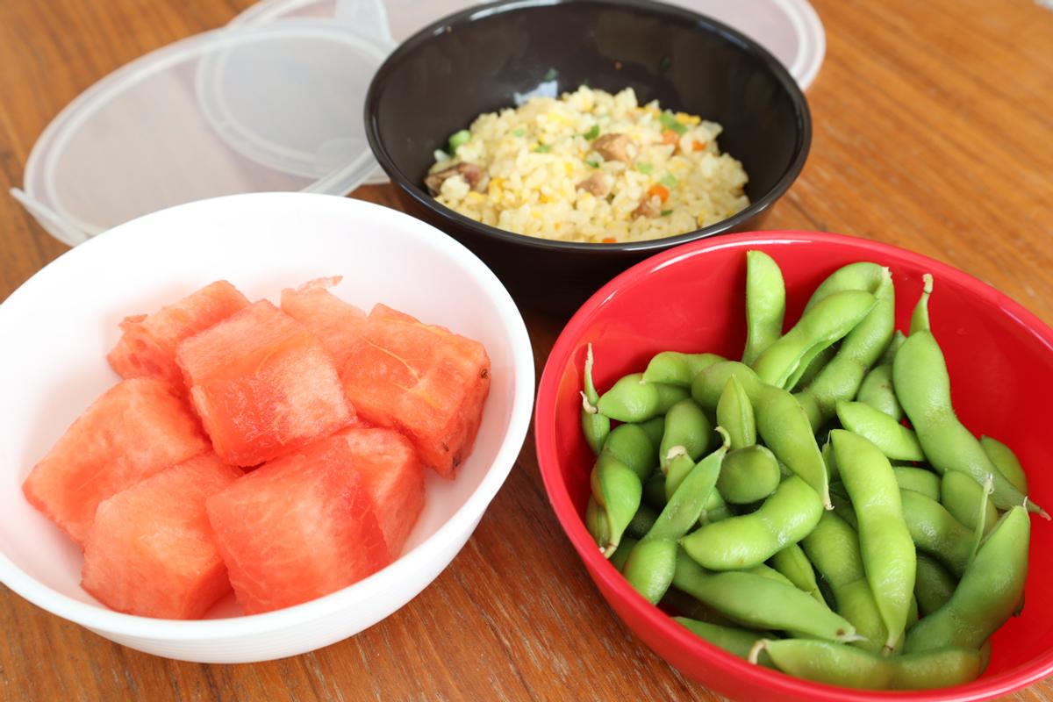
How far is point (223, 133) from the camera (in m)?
0.499
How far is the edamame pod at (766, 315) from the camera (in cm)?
38.7
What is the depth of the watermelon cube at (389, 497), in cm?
35.3
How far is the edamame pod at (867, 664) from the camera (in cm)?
31.6
